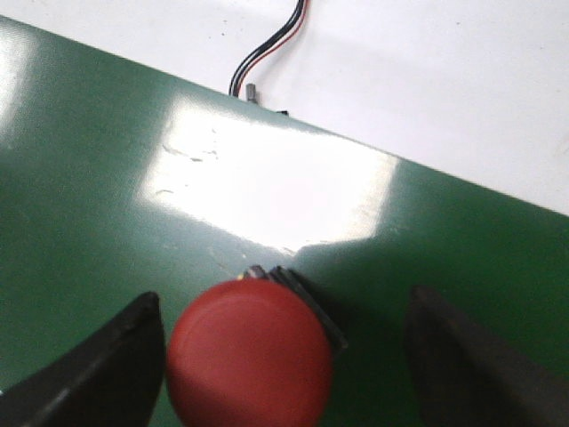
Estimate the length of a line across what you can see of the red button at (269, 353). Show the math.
Real size ≈ 3.7 cm
Edges: (167, 353), (330, 353)
Size in pixels = 330 - 167 = 163 px
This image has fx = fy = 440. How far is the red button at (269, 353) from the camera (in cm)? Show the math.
Depth = focal length × real size / size in pixels = 440 × 3.7 / 163 = 10.0 cm
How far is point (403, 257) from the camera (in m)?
0.169
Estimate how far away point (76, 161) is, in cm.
19.3
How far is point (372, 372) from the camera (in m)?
0.164
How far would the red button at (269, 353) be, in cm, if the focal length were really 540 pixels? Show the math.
Depth = focal length × real size / size in pixels = 540 × 3.7 / 163 = 12.3 cm
